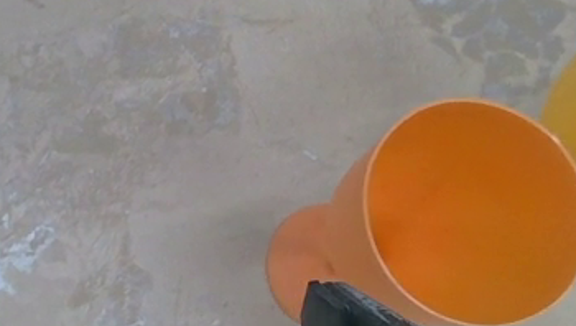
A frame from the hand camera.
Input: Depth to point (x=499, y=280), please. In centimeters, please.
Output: about 30.0 cm
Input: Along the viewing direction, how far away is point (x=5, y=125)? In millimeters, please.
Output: about 394 mm
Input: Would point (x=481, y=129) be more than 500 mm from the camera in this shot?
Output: nope
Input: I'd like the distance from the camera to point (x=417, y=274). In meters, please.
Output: about 0.352 m
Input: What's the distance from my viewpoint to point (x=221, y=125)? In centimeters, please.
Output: about 42.7 cm
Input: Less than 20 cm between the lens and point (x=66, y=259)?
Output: nope
